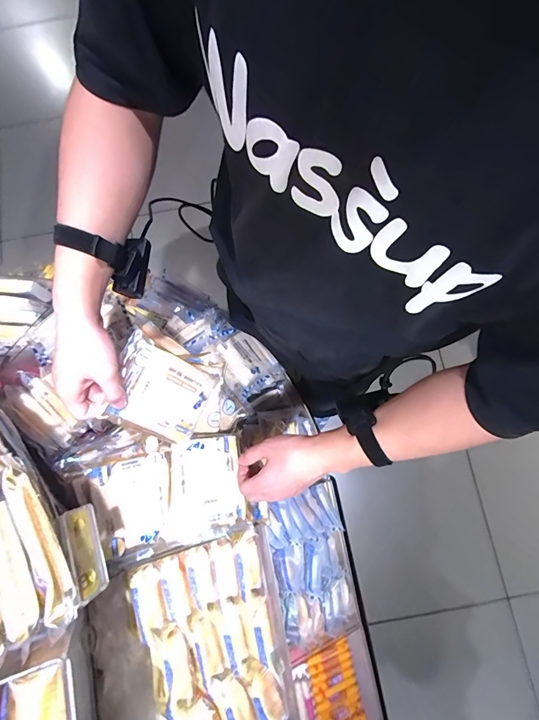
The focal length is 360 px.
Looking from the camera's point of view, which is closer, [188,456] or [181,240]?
[188,456]

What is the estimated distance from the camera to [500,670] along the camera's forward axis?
1196 mm

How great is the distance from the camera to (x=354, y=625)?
2.451ft

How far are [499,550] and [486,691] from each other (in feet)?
1.429

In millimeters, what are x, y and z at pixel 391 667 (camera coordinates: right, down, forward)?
(436, 1097, 1283)

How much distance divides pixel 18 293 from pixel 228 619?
2.005 feet

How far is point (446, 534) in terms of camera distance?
154.0 centimetres

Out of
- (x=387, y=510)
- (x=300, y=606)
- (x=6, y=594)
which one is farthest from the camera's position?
(x=387, y=510)

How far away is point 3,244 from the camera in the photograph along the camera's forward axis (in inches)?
64.85

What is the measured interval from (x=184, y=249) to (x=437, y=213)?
1.603 meters

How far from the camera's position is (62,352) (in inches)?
15.23

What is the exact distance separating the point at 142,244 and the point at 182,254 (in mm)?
1305

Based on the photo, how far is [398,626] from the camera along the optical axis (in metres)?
1.375

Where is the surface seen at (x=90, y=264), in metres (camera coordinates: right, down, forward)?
(-0.185, -0.098, 0.370)

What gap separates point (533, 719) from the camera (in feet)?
3.692

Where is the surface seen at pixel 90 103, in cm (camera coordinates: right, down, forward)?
(-16.4, -23.5, 32.9)

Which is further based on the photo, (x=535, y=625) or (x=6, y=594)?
(x=535, y=625)

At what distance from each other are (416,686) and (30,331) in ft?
5.194

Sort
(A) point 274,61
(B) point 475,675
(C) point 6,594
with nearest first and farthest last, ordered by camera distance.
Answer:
1. (A) point 274,61
2. (C) point 6,594
3. (B) point 475,675

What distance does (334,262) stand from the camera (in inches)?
11.62

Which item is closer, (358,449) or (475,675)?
(358,449)

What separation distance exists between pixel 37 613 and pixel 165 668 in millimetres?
298

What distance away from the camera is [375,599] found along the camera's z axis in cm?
149.1
